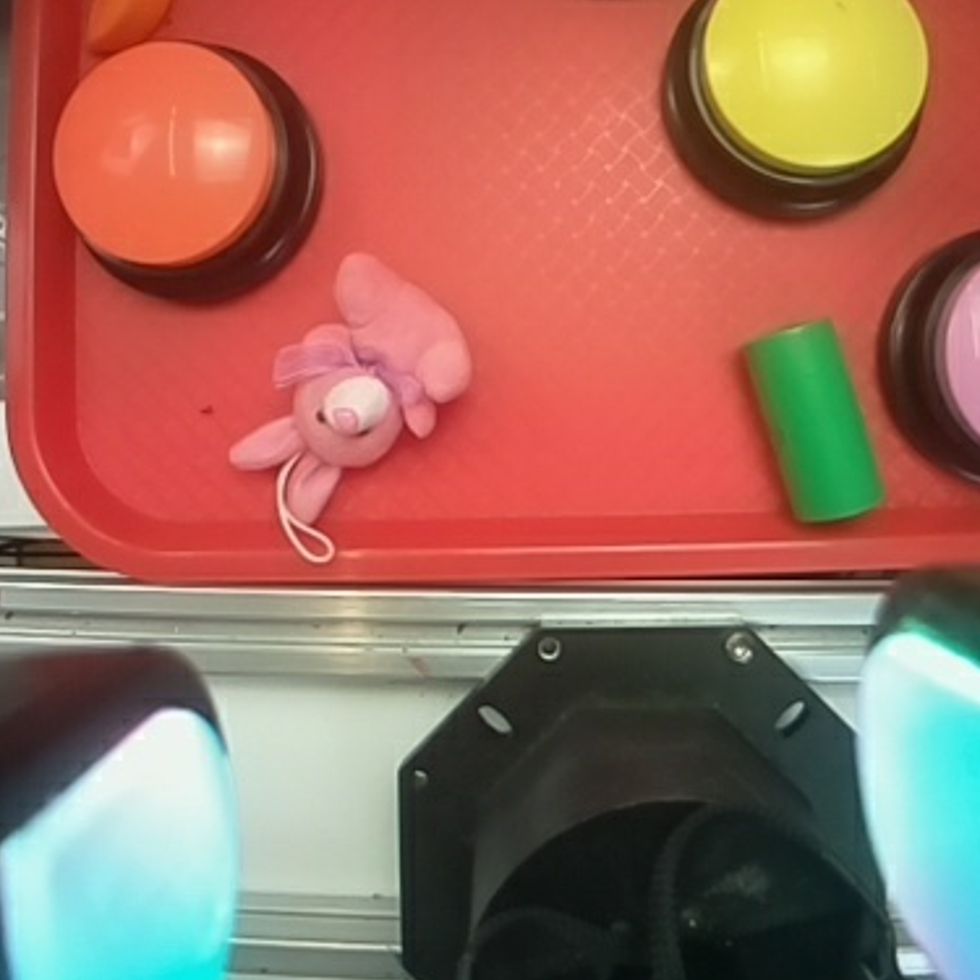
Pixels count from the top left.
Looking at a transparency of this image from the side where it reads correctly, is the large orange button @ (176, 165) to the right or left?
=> left
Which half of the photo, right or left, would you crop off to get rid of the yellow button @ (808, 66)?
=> right
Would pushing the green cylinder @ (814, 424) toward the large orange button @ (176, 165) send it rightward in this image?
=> no
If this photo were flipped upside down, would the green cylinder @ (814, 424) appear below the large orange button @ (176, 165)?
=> no
